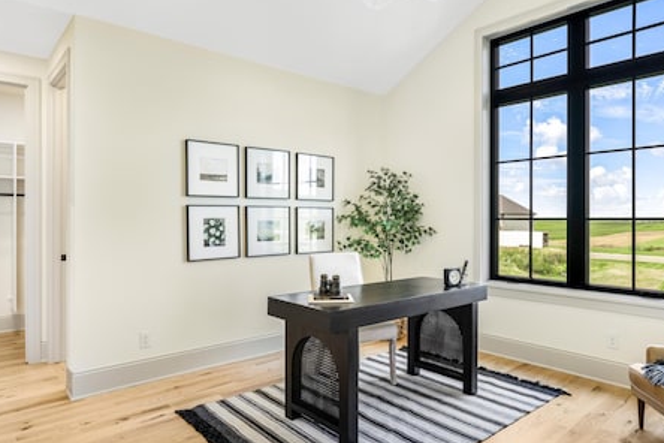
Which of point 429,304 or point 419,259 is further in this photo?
point 419,259

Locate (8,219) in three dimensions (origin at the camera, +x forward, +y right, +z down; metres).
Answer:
(5.26, -3.46, -0.03)

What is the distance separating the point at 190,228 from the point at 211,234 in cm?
19

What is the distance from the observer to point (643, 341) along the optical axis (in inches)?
131

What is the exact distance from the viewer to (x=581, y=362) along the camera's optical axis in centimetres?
365

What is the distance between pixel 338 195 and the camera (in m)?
4.94

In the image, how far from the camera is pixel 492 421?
2.92 metres

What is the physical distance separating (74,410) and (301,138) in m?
2.84

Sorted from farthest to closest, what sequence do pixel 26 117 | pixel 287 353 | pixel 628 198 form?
pixel 26 117 > pixel 628 198 > pixel 287 353

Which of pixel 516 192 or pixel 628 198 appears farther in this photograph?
pixel 516 192

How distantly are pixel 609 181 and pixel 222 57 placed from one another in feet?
10.8

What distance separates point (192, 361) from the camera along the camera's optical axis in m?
3.93

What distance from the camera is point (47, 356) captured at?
425cm

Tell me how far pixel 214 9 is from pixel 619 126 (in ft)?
10.5

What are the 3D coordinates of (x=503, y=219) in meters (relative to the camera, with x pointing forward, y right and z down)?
(4.32, 1.58, -0.02)

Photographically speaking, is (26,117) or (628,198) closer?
(628,198)

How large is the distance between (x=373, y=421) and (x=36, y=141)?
3629 millimetres

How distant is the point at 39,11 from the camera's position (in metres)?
3.29

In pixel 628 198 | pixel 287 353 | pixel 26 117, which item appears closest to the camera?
pixel 287 353

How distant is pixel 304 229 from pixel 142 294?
159cm

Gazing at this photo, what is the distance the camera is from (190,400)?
11.0ft

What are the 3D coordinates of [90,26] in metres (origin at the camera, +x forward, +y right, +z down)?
(3.44, -1.71, -1.38)

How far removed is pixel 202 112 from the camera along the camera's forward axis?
399 cm
